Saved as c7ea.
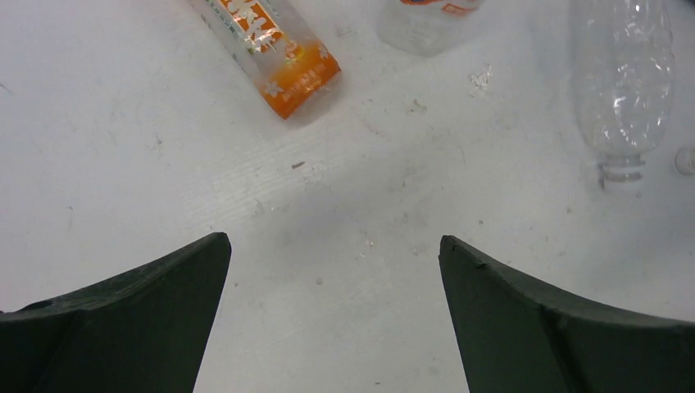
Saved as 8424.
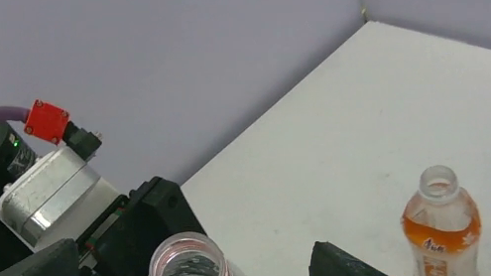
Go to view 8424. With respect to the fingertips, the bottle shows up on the right side of the frame.
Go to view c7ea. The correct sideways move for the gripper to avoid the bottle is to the left.
